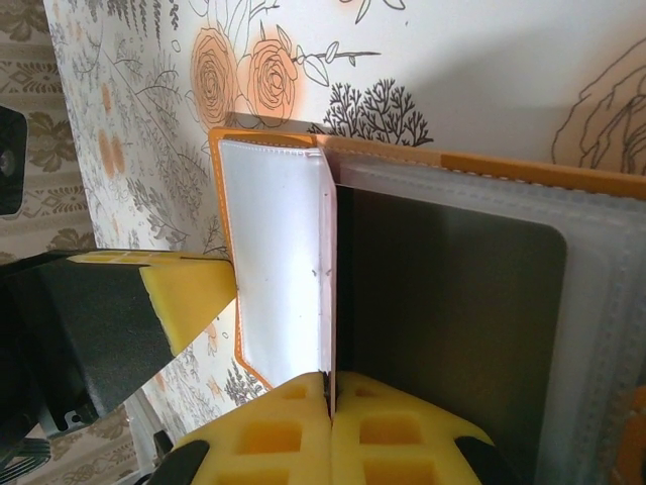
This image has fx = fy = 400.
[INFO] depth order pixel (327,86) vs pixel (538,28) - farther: pixel (327,86)
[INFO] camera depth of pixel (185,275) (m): 0.147
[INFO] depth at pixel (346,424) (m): 0.067
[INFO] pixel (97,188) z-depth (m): 0.379
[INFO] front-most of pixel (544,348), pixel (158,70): pixel (544,348)
